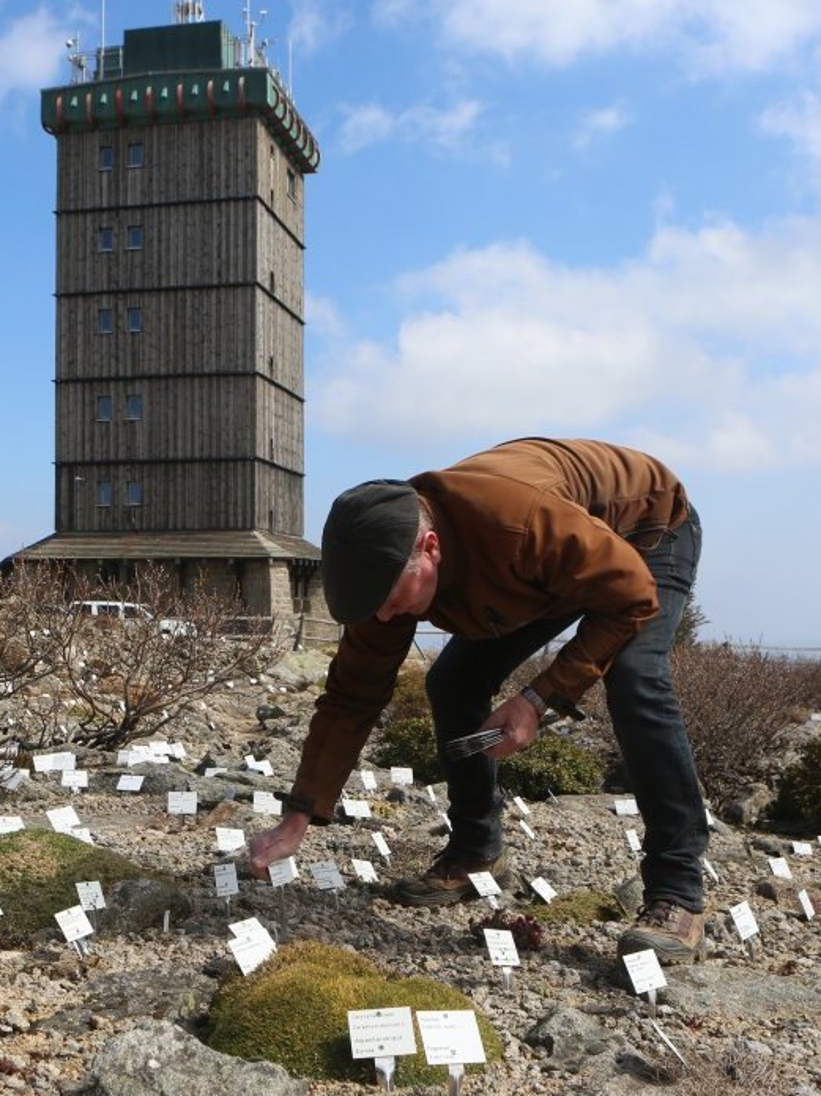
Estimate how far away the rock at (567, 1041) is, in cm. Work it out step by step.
Edge pixels: (551, 1008), (596, 1055)
Physical span ≈ 17.7 cm
Span in the image = sqrt((596 - 551)^2 + (1055 - 1008)^2) = 65 px
Focal length ≈ 1210 px
Distance from the camera = focal length * physical span / span in the image = 1210 * 17.7 / 65 = 329.5 cm
